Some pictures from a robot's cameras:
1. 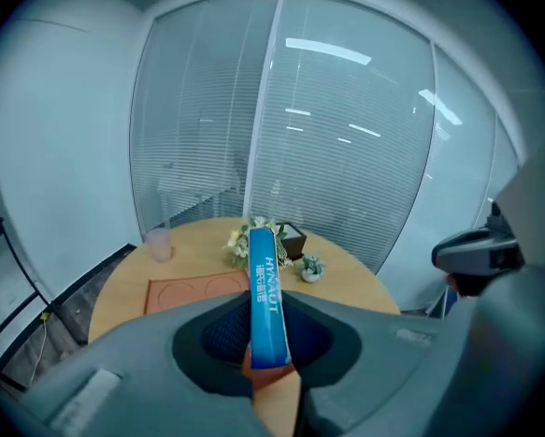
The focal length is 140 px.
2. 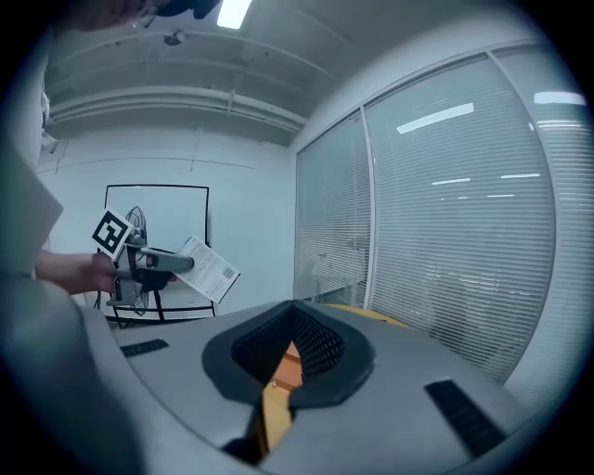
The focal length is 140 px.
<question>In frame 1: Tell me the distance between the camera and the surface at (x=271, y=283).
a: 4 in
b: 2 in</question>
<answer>a</answer>
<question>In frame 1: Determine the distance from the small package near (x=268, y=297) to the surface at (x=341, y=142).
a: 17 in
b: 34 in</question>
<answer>b</answer>
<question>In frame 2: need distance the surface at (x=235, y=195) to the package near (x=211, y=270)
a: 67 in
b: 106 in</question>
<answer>a</answer>
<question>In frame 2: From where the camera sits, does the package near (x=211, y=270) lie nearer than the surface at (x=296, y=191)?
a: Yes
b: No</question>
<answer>a</answer>
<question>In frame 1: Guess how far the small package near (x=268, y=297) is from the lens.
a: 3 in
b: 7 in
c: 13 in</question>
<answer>a</answer>
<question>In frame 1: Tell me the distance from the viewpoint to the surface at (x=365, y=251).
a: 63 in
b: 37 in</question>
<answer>b</answer>
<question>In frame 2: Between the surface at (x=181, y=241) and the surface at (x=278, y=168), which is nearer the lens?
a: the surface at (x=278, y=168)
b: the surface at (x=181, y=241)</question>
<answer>b</answer>
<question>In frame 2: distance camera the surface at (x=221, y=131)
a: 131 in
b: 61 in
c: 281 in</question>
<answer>b</answer>
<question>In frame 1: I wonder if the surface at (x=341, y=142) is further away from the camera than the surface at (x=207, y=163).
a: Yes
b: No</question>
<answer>b</answer>
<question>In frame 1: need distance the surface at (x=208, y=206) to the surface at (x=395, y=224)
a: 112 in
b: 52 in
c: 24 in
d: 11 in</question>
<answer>b</answer>
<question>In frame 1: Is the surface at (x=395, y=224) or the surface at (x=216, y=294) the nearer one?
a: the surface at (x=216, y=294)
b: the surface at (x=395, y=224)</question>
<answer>a</answer>
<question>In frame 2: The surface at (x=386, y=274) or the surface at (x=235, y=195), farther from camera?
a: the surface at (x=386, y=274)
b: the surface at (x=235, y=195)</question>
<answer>b</answer>
